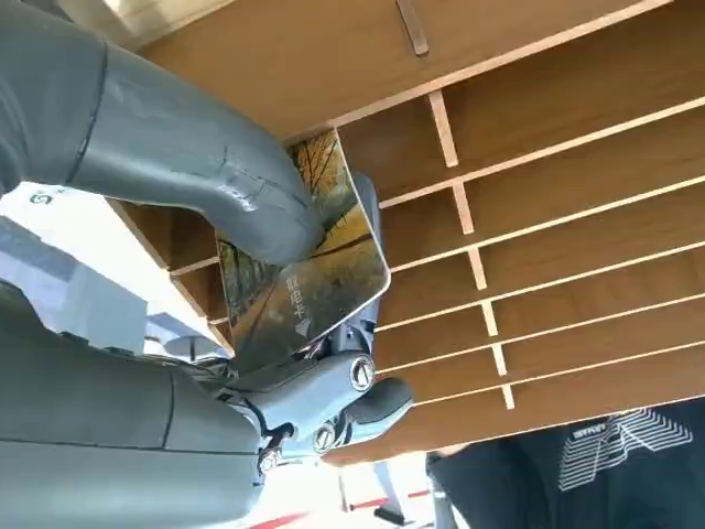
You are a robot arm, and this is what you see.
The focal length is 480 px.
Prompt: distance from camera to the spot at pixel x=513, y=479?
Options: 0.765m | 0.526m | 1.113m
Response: 0.765m

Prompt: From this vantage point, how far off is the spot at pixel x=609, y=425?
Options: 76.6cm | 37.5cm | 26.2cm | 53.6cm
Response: 76.6cm

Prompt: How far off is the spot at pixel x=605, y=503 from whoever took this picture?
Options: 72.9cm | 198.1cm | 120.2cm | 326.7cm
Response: 72.9cm

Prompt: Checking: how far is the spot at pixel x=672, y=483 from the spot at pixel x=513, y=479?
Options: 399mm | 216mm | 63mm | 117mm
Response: 216mm

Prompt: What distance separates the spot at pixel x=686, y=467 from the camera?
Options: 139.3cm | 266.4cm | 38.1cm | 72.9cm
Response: 72.9cm

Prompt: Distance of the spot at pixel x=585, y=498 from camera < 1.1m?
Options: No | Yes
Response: Yes

